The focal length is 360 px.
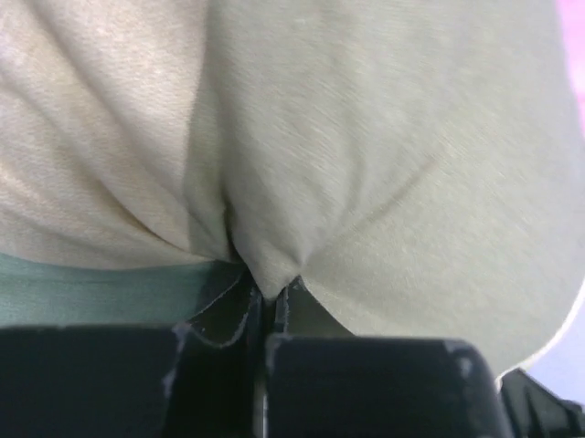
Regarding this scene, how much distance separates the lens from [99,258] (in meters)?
0.108

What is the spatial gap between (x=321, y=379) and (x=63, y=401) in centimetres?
2.2

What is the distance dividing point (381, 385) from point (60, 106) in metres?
0.099

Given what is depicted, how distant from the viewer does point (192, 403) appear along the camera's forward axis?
0.138ft

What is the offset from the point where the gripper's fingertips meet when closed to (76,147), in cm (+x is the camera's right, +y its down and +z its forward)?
(-5.1, -3.7, -5.6)

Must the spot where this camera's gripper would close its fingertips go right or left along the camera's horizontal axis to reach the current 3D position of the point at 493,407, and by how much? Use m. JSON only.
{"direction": "right", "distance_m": 0.023}

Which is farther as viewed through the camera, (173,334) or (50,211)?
(50,211)

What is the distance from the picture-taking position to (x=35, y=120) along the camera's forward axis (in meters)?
0.090

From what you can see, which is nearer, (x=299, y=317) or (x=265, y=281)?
(x=299, y=317)

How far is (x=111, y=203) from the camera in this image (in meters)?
0.101

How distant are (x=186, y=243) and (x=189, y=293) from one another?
18 mm

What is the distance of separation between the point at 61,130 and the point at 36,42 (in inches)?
0.82

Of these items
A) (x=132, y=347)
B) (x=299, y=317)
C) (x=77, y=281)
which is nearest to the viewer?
(x=132, y=347)

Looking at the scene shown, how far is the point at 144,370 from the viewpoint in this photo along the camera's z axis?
0.102 feet

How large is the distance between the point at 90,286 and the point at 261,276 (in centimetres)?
5.4

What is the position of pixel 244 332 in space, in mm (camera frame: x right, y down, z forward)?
(-10, 23, 74)

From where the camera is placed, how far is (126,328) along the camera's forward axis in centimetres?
3.4

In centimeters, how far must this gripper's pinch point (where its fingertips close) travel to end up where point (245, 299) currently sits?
5.3

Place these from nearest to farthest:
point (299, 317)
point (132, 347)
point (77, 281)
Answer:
point (132, 347), point (299, 317), point (77, 281)

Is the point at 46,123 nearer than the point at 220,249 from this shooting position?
Yes

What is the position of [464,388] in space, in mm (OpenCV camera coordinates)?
(15, 14, 30)

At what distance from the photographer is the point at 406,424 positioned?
0.093 ft

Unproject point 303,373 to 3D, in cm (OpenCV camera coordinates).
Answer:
(0.1, 1.3, 3.1)

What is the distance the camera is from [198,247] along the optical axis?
11.4 cm

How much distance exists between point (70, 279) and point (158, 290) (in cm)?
2.6

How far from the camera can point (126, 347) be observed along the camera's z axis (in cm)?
3.3
